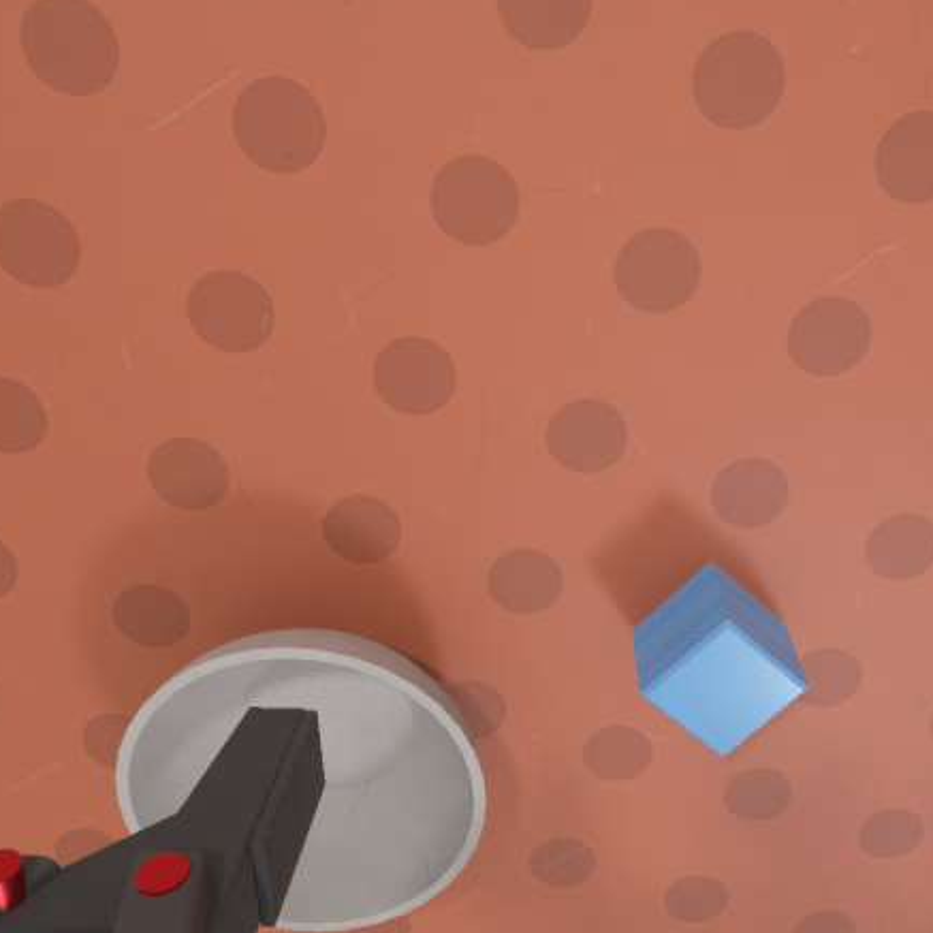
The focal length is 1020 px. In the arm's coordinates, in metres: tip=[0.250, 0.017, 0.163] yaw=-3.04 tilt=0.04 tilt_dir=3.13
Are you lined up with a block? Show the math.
Block: pixel (716, 660)
Where the gripper would land: (628, 360)
Gap right in the image: about 0.021 m
Gap up in the image: about -0.066 m
Image right, in the arm's axes = (cos(yaw), sin(yaw)) = (cos(-3.04), sin(-3.04)) = (-0.995, -0.101)
Image up, in the arm's axes = (-sin(yaw), cos(yaw)) = (0.101, -0.995)
Move = gap right * image right + gap up * image up = 0.021 * (-0.995, -0.101) + (-0.066) * (0.101, -0.995) = (-0.028, 0.064) m
Target = tip + move = (0.250, 0.017) + (-0.028, 0.064) = (0.222, 0.081) m
Length of the move = sqrt((-0.028)^2 + 0.064^2) = 0.070 m
Lined up (within 0.02 m)? 0.070 >= 0.02, so no
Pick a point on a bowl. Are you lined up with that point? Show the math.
Bowl: pixel (374, 763)
Where the gripper would land: (628, 360)
Gap right in the image: about -0.069 m
Gap up in the image: about -0.120 m
Image right, in the arm's axes = (cos(yaw), sin(yaw)) = (cos(-3.04), sin(-3.04)) = (-0.995, -0.101)
Image up, in the arm's axes = (-sin(yaw), cos(yaw)) = (0.101, -0.995)
Move = gap right * image right + gap up * image up = -0.069 * (-0.995, -0.101) + (-0.120) * (0.101, -0.995) = (0.057, 0.126) m
Target = tip + move = (0.250, 0.017) + (0.057, 0.126) = (0.307, 0.143) m
Length of the move = sqrt(0.057^2 + 0.126^2) = 0.138 m
Lined up (within 0.02 m)? 0.138 >= 0.02, so no
